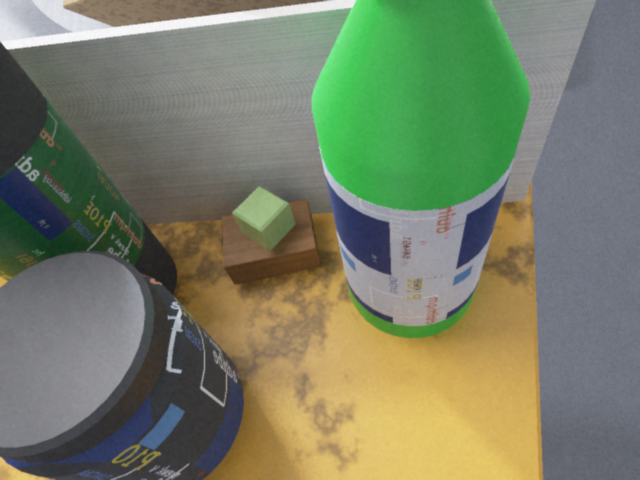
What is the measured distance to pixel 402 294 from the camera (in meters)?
0.183

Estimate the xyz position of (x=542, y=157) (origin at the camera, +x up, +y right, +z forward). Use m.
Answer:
(0.246, 0.664, 1.398)

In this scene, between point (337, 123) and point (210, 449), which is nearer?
point (337, 123)

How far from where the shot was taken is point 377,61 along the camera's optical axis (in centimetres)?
11.3

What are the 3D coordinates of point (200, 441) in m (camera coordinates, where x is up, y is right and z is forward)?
(-0.074, -0.044, 0.172)

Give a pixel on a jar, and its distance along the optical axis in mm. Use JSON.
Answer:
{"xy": [110, 376], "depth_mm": 129}

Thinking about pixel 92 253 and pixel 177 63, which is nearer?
pixel 92 253

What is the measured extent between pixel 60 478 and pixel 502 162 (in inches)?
6.22

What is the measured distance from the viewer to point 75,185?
0.176 m

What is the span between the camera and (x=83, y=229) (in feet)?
0.603

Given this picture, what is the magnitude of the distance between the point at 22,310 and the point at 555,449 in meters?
1.102

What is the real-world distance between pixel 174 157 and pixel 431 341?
152 mm

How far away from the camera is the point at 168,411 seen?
14.5cm

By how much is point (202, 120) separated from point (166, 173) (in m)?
0.045

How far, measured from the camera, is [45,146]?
0.527 ft

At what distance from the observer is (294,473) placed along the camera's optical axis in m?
0.196

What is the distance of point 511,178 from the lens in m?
0.237

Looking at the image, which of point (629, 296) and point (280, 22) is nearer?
point (280, 22)
